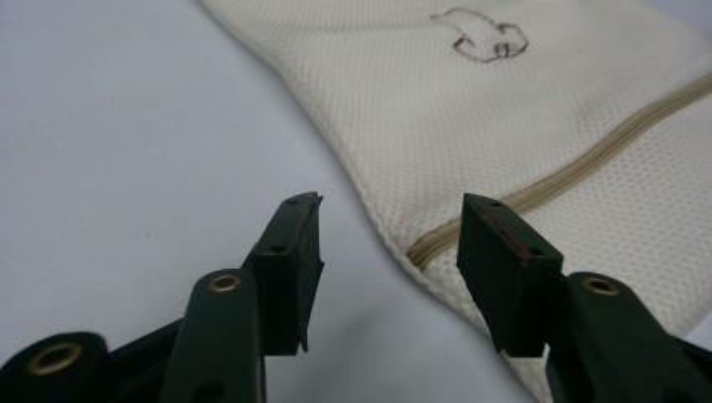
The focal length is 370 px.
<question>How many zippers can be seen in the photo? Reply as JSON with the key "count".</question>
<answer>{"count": 1}</answer>
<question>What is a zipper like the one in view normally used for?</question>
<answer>It is used to open and close an opening in fabric.</answer>
<question>Depth of the zipper near x=573, y=168 from the viewer? I need it in inches.</question>
<answer>8.0 in</answer>
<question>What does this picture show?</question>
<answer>A dark robot gripper is open above a white mesh fabric item with a tan zipper, lying on a pale surface.</answer>
